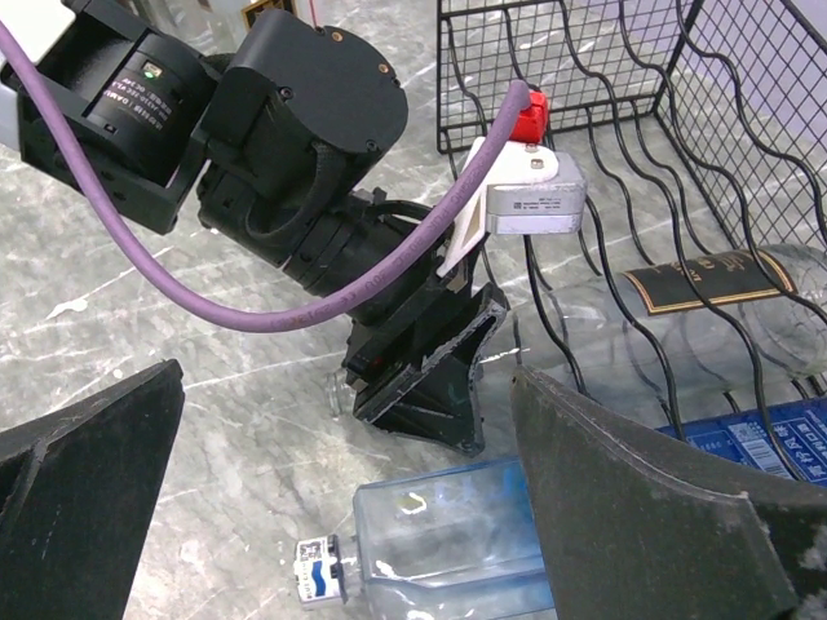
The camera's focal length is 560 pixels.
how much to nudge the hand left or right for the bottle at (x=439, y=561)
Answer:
1.6 inches right.
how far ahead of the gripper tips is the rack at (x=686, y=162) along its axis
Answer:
12.2 inches.
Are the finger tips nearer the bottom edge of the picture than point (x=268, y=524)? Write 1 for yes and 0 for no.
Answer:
0.
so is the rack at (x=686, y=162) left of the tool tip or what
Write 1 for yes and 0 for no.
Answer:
0
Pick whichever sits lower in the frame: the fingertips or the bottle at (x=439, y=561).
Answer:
The bottle at (x=439, y=561).
